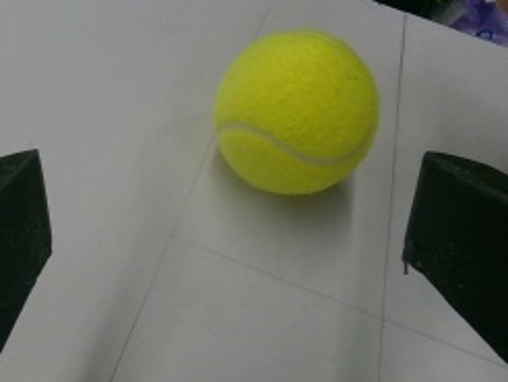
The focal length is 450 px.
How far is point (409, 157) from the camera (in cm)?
24.1
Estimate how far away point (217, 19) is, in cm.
27.5
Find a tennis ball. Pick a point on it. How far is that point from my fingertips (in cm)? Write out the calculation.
Where the fingertips would meet: pixel (219, 195), depth ~ 10.8 cm
Tennis ball: pixel (296, 96), depth ~ 15.8 cm
Forward = object depth - fingertip depth = 15.8 - 10.8 = 5.0 cm
Right of the fingertips ~ 2.9 cm
Down from the fingertips ~ -3.7 cm
Total distance = sqrt(forward**2 + right**2 + down**2) = sqrt(5.0**2 + 2.9**2 + (-3.7)**2) = 6.9 cm
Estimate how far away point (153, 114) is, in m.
0.22
